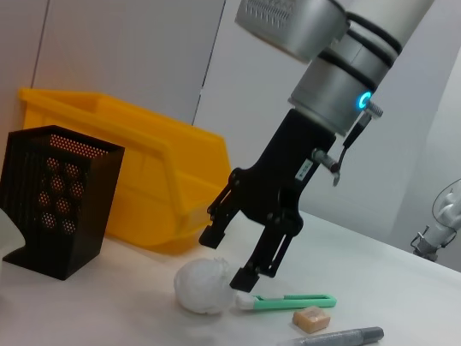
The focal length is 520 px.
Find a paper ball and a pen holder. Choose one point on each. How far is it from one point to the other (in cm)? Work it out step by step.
Paper ball: at (204, 284), depth ≈ 43.4 cm
Pen holder: at (56, 201), depth ≈ 42.5 cm
Gap in the image plane ≈ 13.8 cm
Depth gap = 43.4 − 42.5 = 0.9 cm
Distance = √(gap in the image plane² + depth gap²) = √(13.8² + 0.9²) = 13.8 cm
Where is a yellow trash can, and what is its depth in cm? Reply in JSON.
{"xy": [129, 180], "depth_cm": 53.3}
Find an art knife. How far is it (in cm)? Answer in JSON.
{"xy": [287, 301], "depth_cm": 50.8}
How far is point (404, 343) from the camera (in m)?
0.519
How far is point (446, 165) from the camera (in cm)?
256.9
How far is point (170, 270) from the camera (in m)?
0.519
